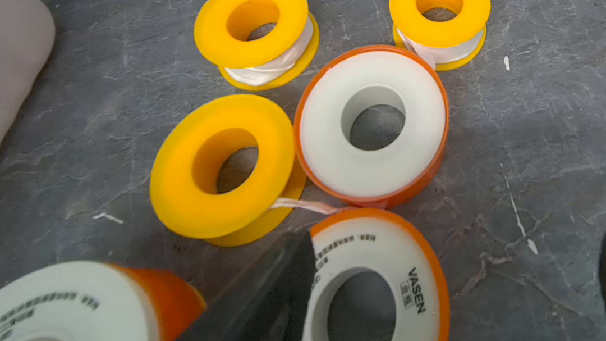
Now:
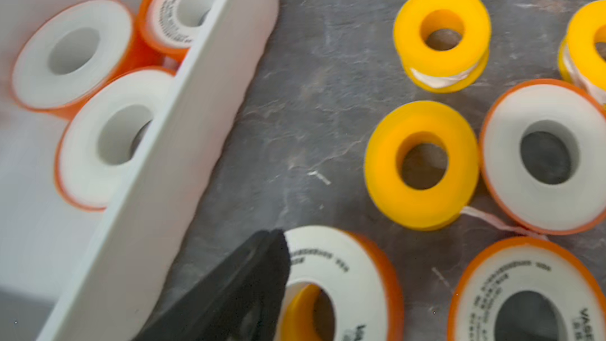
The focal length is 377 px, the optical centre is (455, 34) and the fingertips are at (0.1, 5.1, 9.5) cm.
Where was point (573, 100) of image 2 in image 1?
[397, 61]
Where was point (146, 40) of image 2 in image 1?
out of view
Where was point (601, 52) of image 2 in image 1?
[427, 13]
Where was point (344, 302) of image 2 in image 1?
out of view
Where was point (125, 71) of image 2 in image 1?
out of view
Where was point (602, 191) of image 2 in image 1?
[430, 143]
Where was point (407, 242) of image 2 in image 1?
[224, 263]
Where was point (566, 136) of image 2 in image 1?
[397, 101]
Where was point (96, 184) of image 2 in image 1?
out of view
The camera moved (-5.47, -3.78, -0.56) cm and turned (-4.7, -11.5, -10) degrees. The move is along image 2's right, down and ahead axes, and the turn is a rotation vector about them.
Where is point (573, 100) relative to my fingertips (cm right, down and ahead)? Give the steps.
Same point in image 1: (397, 61)
Lens distortion: small
Without the rotation = (397, 61) rotated by (4.7, 11.5, 10) degrees = (472, 26)
Disparity in x = 472 - 573 = -101 px
Pixels from centre = 472 - 455 = 17 px
Depth = (focal length * move right - pixels from centre * move ahead) / disparity = (377 * (-5.47) - 17 * (-0.56)) / (-101) = (-2062.19 - (-9.52)) / (-101) = -2052.67 / (-101) = 20.3 cm
Right of the camera ~ 6.3 cm
Down from the camera ~ 3.3 cm
Offset = (right, down, depth) - fingertips = (6.3, 3.3, 20.3) - (0.1, 5.1, 9.5) = (6.2, -1.8, 10.8) cm
Would the fingertips close on that exact spot? no
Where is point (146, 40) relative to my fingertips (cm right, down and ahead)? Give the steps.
Same point in image 1: out of view, so can't triangulate
Estimated depth ~ 22.6 cm
Right of the camera = (x - centre x) * depth / focal length = (146 - 455) * 22.6 / 377 = -18.5 cm
Down from the camera = (y - centre y) * depth / focal length = (40 - 34) * 22.6 / 377 = 0.4 cm
Offset = (right, down, depth) - fingertips = (-18.5, 0.4, 22.6) - (0.1, 5.1, 9.5) = (-18.6, -4.7, 13.1) cm
Would the fingertips close on that exact spot? no
